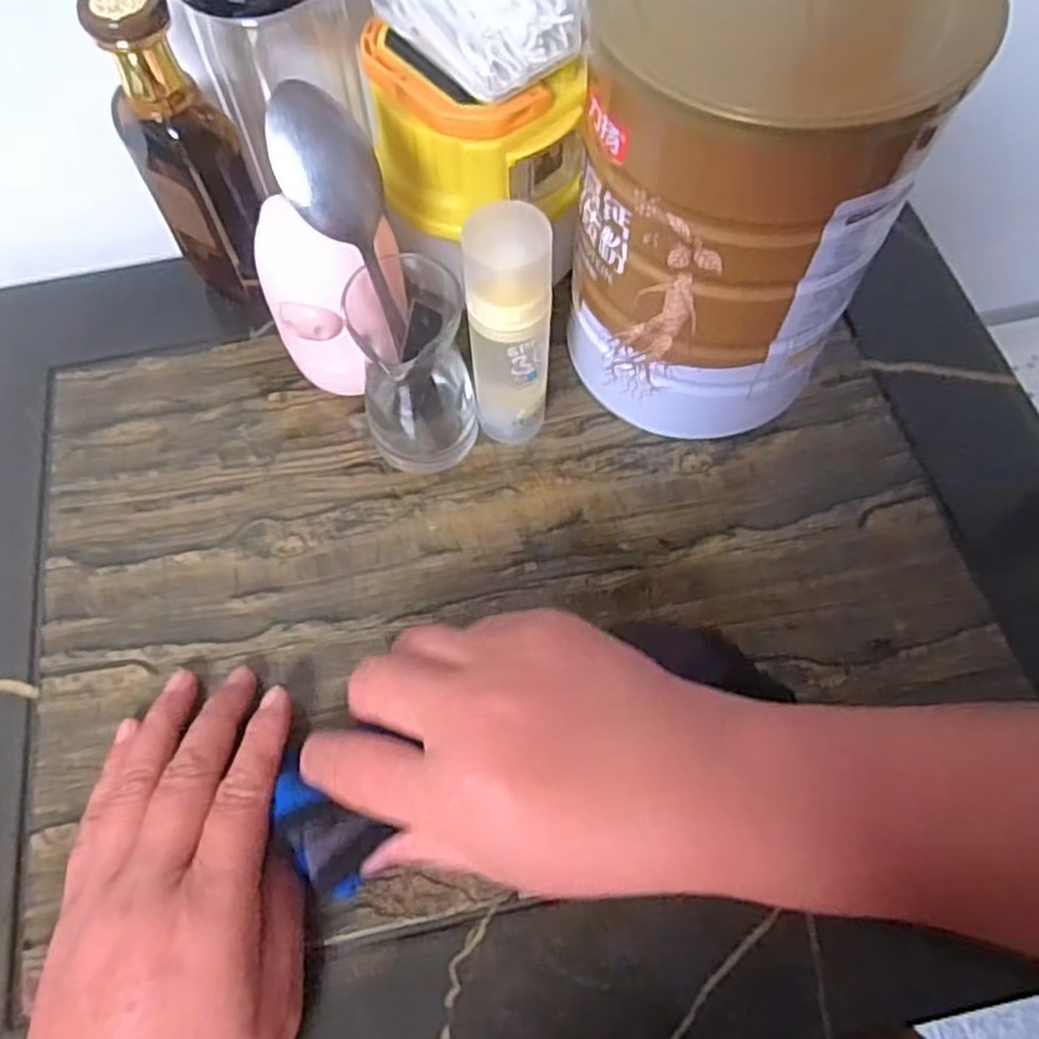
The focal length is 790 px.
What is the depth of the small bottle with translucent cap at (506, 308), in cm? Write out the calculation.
Edge pixels: (506, 200), (506, 445)
Physical span ≈ 10.7 cm
Span in pixels = 445 - 200 = 245 px
Depth = focal length * physical span / span in pixels = 790 * 10.7 / 245 = 34.5 cm
